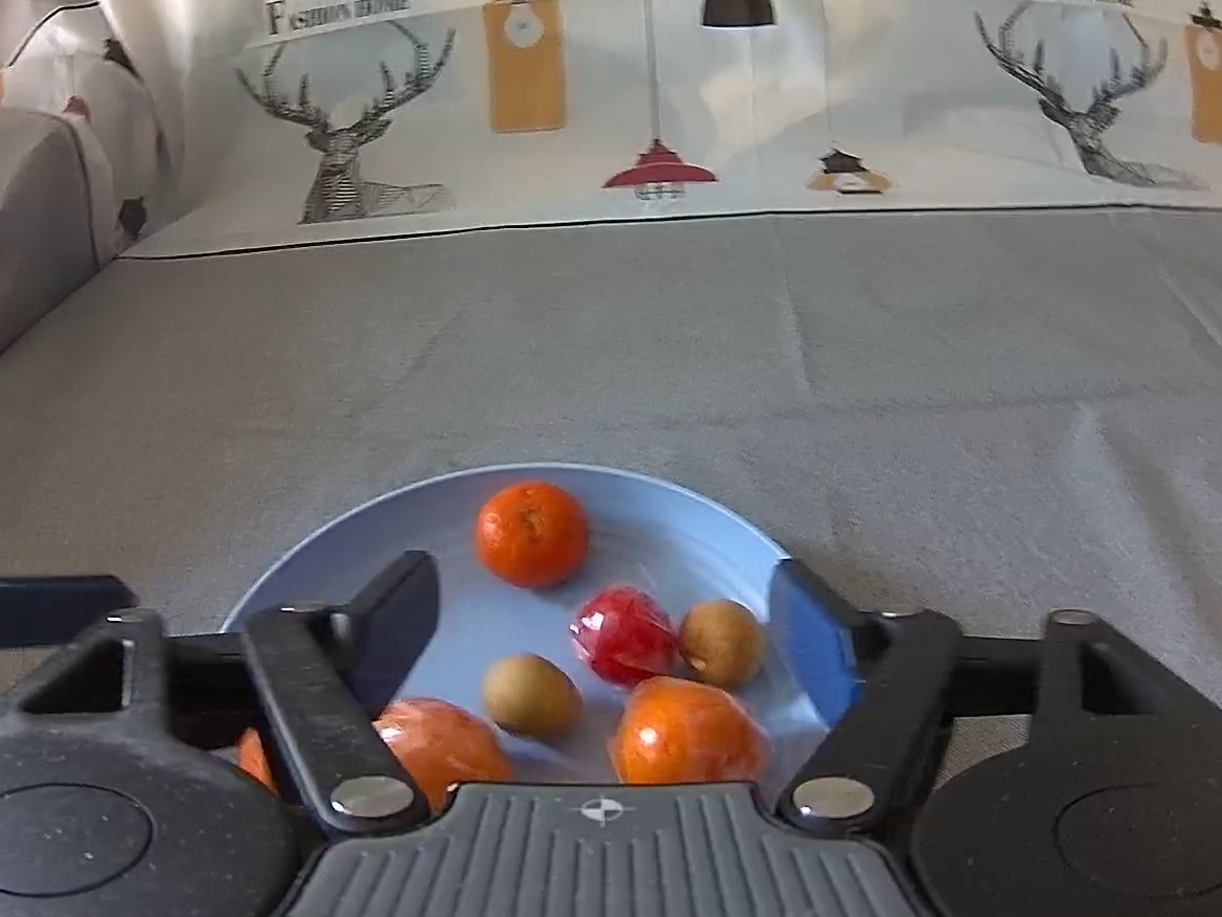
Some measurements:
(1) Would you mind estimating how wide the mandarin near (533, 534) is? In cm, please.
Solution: 3.9 cm
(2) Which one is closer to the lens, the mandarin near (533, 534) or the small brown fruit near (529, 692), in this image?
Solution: the small brown fruit
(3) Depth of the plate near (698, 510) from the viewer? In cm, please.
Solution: 26.7 cm
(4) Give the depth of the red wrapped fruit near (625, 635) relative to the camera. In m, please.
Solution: 0.223 m
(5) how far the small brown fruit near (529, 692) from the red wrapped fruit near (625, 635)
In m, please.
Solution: 0.033 m
